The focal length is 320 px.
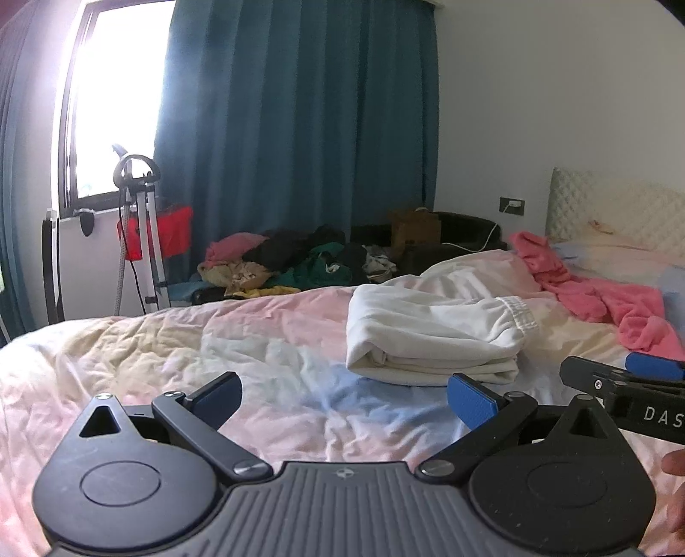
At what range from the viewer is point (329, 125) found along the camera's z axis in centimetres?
179.3

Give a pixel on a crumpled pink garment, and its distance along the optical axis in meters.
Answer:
(599, 296), 0.795 meters

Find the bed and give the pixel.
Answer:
(171,351)

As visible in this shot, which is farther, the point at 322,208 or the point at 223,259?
the point at 322,208

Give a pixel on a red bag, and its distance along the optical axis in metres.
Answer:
[173, 232], 1.285 metres

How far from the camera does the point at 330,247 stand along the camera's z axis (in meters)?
1.583

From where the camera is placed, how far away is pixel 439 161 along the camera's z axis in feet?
6.799

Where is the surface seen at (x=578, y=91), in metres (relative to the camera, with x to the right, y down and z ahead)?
(1.219, -1.049, 1.040)

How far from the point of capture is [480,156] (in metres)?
1.751

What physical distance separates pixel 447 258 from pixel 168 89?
186.3cm

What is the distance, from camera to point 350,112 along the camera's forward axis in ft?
5.869

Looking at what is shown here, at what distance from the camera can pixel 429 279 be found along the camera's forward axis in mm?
952

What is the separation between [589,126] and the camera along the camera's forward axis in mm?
1060

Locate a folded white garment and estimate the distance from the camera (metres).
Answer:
(436, 334), 0.561 metres

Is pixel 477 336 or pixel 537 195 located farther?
pixel 537 195

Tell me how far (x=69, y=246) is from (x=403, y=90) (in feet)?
7.937

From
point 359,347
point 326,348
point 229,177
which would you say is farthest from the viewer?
point 229,177

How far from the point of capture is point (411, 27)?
1.691m

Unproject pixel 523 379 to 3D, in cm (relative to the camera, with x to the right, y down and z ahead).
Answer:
(36.2, 16.4, 54.5)

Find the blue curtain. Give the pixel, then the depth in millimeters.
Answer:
(299, 128), 1749 millimeters

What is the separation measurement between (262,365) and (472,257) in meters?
0.802

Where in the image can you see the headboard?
(617,205)

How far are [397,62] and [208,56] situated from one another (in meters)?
1.269
